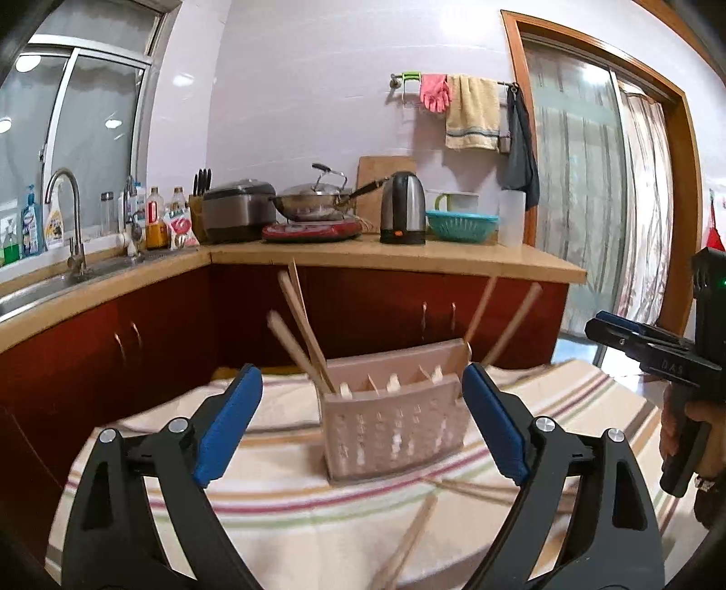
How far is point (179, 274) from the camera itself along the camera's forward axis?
0.689 m

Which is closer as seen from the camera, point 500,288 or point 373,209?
point 500,288

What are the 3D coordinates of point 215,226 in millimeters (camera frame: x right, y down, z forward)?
(-546, -246, 912)

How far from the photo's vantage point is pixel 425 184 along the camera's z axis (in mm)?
1138

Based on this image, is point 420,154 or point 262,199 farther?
point 420,154

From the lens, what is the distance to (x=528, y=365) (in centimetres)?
68.9

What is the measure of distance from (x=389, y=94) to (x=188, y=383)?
1403 mm

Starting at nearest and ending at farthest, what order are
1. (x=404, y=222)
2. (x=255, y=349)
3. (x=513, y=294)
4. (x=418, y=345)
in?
(x=513, y=294) < (x=418, y=345) < (x=404, y=222) < (x=255, y=349)

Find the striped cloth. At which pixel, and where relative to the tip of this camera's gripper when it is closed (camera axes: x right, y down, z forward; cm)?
(281, 508), offset (-9.0, 20.2, 10.1)

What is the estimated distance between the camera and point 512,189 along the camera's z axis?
875 millimetres

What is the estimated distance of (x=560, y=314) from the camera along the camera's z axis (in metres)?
0.631

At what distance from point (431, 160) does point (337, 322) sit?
32.48 inches

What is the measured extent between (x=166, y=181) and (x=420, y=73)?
132.2 cm

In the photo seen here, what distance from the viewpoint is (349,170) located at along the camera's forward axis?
1.195 metres

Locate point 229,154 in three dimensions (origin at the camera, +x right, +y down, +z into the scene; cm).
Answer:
(-74.7, -77.5, 129.8)

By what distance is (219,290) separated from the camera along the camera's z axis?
2.786 ft

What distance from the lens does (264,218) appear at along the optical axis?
99.6cm

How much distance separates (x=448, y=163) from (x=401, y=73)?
47.0 cm
